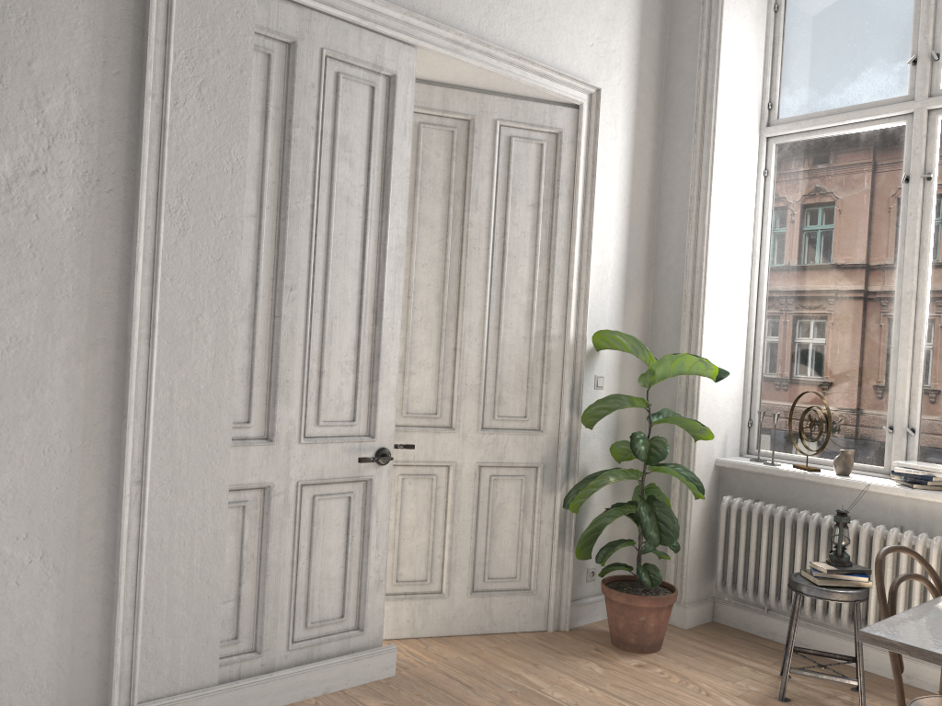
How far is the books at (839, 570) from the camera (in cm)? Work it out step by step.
Endpoints: (808, 566), (871, 571)
Real size: about 28.6 cm
Size in pixels = sqrt((871 - 808)^2 + (571 - 566)^2) = 63 px
Focal length: about 820 px
Depth = focal length * real size / size in pixels = 820 * 28.6 / 63 = 372.3 cm
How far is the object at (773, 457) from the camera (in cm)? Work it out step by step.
Endpoints: (778, 412), (768, 465)
Real size: about 30.0 cm
Size in pixels = sqrt((778 - 768)^2 + (465 - 412)^2) = 54 px
Depth = focal length * real size / size in pixels = 820 * 30.0 / 54 = 455.6 cm
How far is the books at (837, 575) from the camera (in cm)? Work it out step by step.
Endpoints: (804, 571), (870, 575)
Real size: about 30.0 cm
Size in pixels = sqrt((870 - 804)^2 + (575 - 571)^2) = 66 px
Depth = focal length * real size / size in pixels = 820 * 30.0 / 66 = 372.7 cm
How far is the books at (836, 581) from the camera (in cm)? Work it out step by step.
Endpoints: (800, 573), (871, 587)
Real size: about 32.8 cm
Size in pixels = sqrt((871 - 800)^2 + (587 - 573)^2) = 72 px
Depth = focal length * real size / size in pixels = 820 * 32.8 / 72 = 373.6 cm
